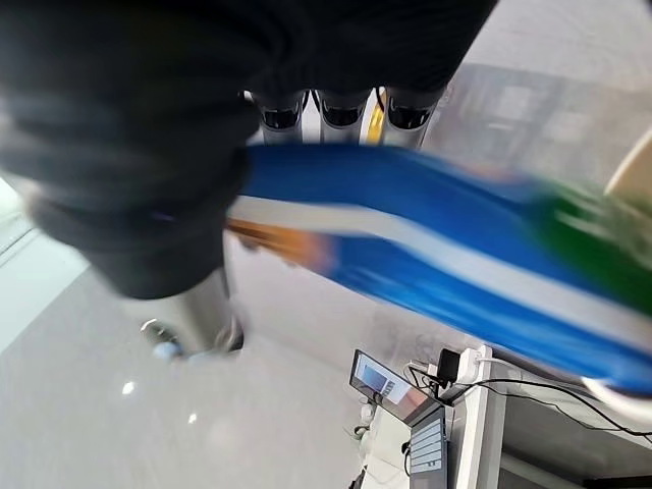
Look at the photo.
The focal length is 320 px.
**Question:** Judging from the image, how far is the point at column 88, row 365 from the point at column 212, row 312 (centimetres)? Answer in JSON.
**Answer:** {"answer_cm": 172.5}

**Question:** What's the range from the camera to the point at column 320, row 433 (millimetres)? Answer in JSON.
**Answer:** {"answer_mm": 1407}

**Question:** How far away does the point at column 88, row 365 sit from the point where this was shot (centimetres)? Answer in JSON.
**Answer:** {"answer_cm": 151.3}

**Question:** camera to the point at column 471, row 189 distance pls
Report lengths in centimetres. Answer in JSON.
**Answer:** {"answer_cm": 14.9}

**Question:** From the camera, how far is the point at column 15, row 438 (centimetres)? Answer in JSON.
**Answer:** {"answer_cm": 137.6}

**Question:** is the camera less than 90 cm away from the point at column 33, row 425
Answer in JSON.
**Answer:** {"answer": false}

